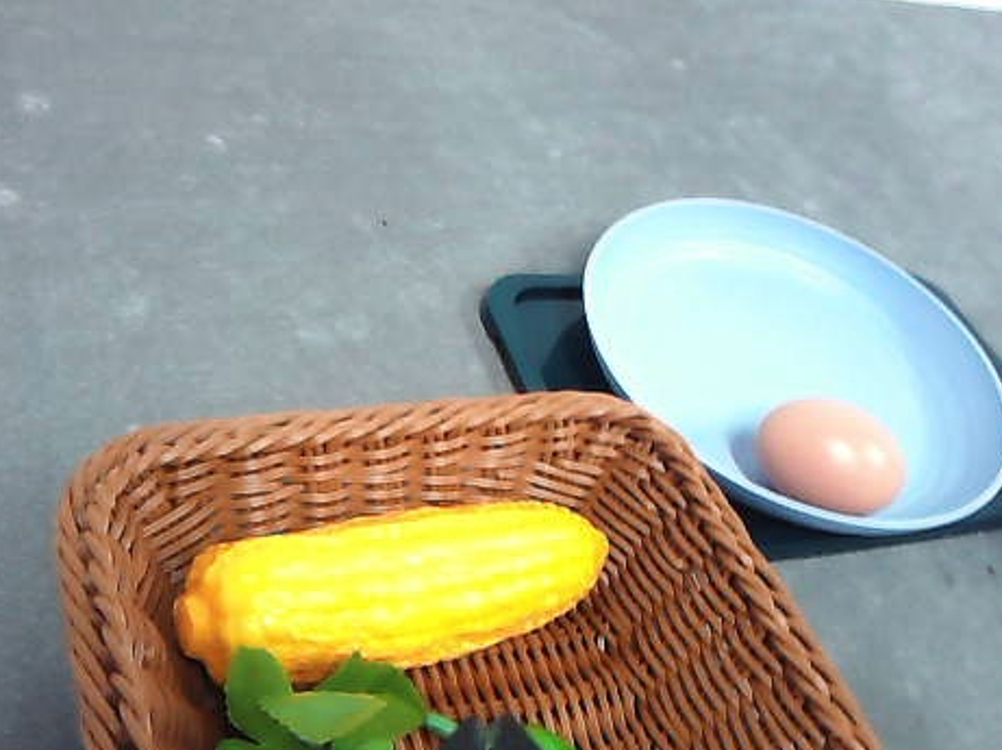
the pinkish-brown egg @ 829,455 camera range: 39 cm
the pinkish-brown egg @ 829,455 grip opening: 6 cm
